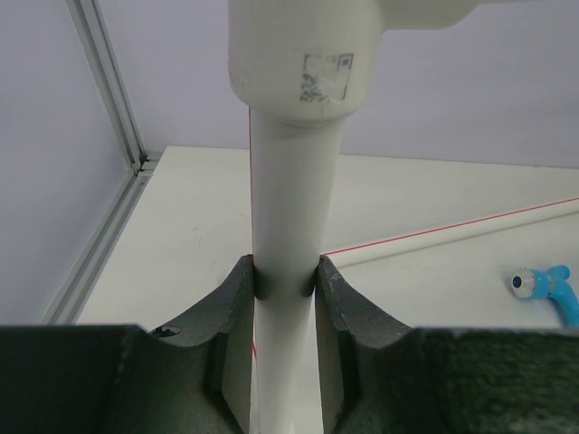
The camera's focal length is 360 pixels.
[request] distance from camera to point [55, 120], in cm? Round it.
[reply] About 47 centimeters.
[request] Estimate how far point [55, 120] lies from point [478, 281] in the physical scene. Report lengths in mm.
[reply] About 600 millimeters.
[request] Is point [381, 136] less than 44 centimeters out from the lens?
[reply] No.
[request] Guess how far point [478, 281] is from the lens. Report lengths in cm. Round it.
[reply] About 47 centimeters.
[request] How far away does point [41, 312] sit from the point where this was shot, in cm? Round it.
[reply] About 46 centimeters.
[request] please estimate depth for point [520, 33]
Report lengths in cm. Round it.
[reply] About 49 centimeters.
